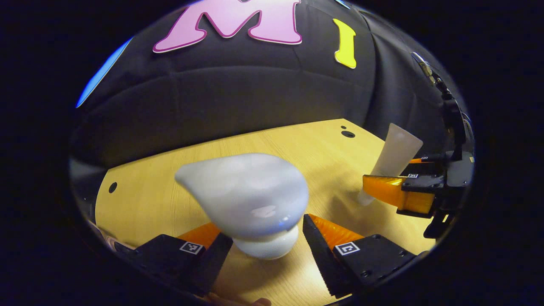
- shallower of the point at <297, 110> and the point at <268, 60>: the point at <268, 60>
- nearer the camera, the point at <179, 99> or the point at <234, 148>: the point at <179, 99>
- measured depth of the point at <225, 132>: 14.6 inches
